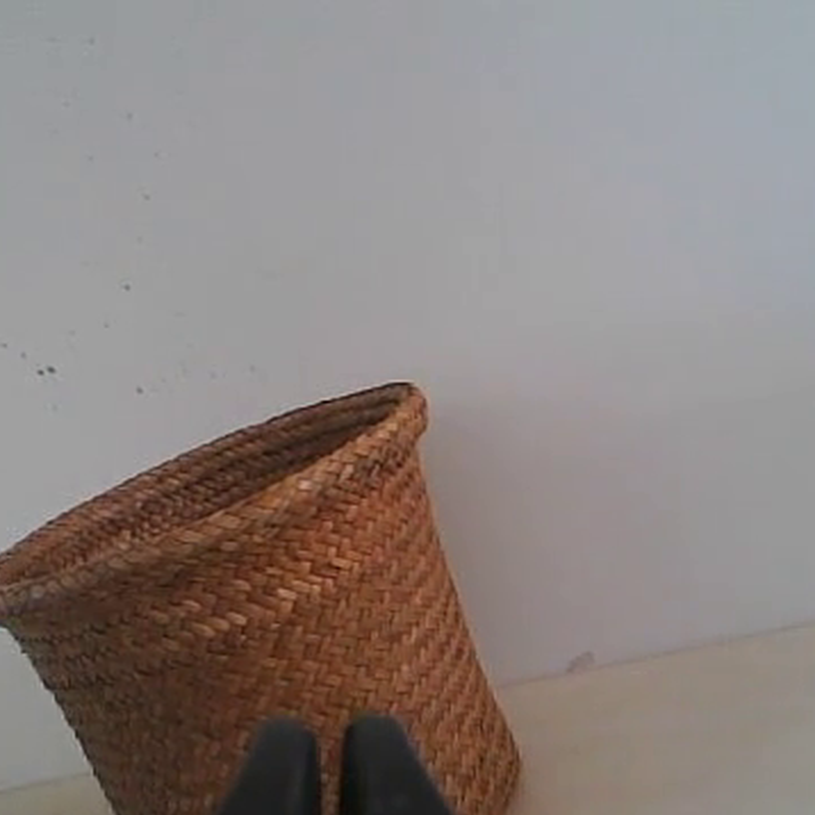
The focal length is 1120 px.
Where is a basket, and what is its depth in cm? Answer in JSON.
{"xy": [269, 618], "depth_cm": 50.5}
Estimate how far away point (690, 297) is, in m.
0.642
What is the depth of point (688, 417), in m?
0.669
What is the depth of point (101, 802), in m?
0.887
